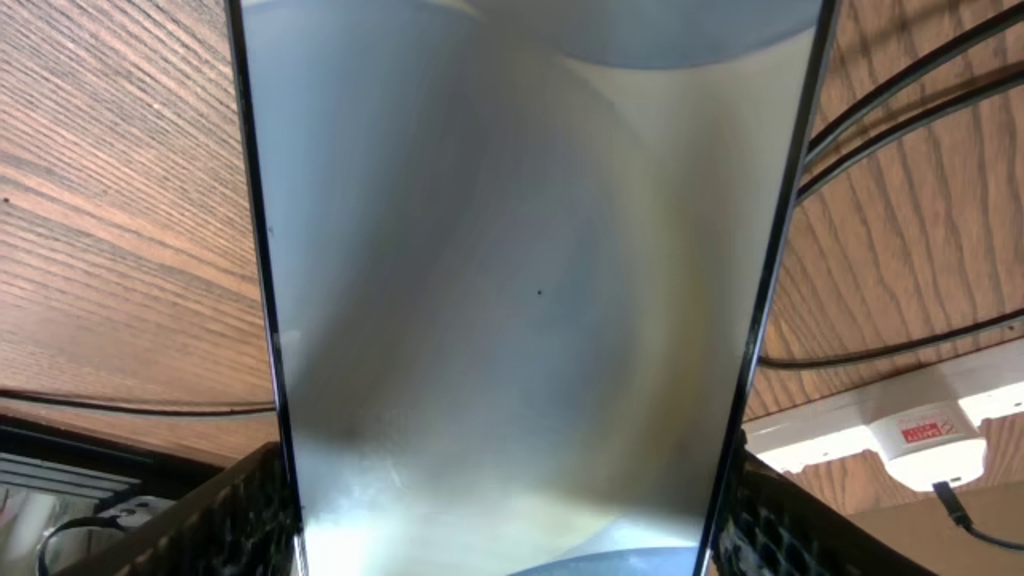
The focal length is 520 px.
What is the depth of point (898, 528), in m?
0.593
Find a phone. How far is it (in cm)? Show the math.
Position in the image: (524, 157)
Edges: (263, 288), (772, 288)
Size in the image = 772 - 263 = 509 px
Actual size ≈ 7.4 cm
Depth = focal length · actual size / size in the image = 520 · 7.4 / 509 = 7.6 cm
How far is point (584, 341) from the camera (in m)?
0.079
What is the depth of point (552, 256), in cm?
7.4
